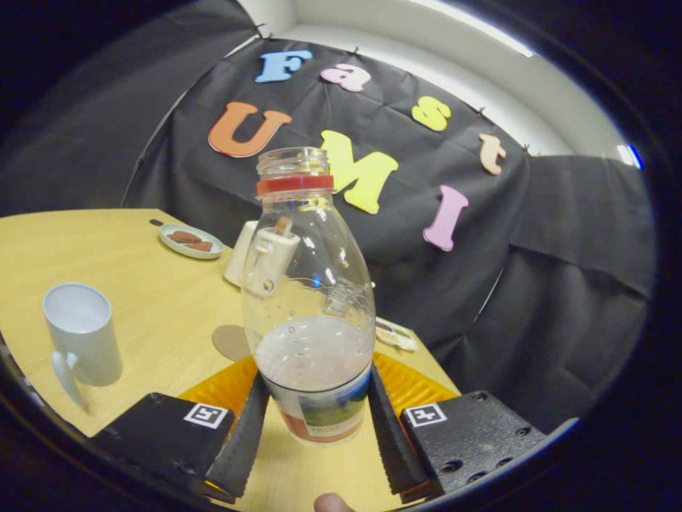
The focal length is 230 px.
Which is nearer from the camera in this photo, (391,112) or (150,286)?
(150,286)

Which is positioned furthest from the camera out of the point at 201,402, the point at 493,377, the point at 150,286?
the point at 493,377

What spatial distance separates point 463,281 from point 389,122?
857 millimetres

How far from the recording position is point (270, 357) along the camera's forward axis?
91 millimetres

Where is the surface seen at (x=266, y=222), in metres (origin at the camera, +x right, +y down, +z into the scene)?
(-0.030, -0.016, 0.091)

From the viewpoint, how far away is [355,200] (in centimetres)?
85.3

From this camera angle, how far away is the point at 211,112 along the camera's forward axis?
0.763 meters

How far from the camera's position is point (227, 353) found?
29.9 cm

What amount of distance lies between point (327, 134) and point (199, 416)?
3.303 ft

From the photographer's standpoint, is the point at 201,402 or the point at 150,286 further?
the point at 150,286

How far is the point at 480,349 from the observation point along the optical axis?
82.2 cm

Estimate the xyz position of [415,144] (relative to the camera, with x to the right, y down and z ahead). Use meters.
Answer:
(0.340, -0.560, 0.876)

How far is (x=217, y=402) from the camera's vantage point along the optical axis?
0.074 metres

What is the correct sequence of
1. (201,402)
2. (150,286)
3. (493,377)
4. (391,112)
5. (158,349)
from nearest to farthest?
1. (201,402)
2. (158,349)
3. (150,286)
4. (493,377)
5. (391,112)

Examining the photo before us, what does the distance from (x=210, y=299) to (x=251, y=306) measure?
39.6 cm

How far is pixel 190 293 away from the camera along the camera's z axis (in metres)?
0.396

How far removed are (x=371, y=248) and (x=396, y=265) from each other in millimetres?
123

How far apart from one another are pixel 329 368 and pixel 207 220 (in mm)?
904

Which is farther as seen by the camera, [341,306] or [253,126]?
[253,126]

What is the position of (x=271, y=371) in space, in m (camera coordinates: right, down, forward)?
(-0.031, 0.061, 0.091)

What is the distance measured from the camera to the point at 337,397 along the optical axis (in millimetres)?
94

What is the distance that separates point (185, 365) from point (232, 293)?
0.248 metres

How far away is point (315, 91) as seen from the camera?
2.684 feet
